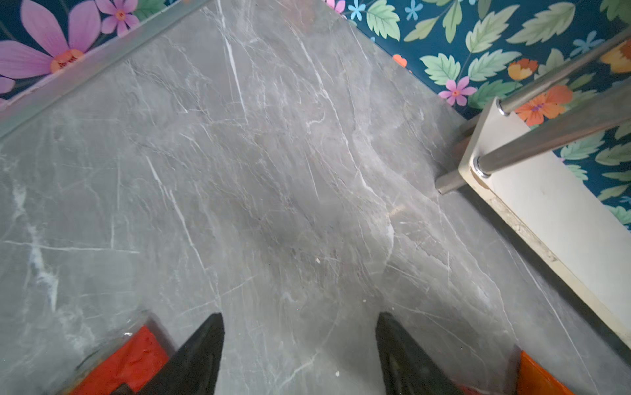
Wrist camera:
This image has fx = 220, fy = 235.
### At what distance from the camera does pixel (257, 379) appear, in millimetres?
197 millimetres

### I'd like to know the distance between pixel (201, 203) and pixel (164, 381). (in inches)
7.3 inches

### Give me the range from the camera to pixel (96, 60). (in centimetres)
24.1 centimetres

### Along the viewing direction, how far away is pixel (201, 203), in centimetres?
22.9 centimetres

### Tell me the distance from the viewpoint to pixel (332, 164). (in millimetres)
301 millimetres

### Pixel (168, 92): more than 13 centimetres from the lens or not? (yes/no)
yes

